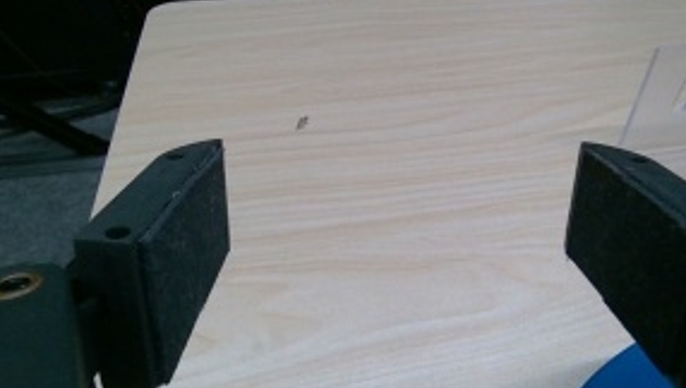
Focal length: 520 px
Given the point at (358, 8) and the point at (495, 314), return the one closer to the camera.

point at (495, 314)

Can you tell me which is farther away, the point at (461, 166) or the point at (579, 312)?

point at (461, 166)

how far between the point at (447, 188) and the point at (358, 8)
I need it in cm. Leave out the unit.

25

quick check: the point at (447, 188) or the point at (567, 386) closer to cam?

point at (567, 386)

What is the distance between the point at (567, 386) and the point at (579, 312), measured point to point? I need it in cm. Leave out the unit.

4

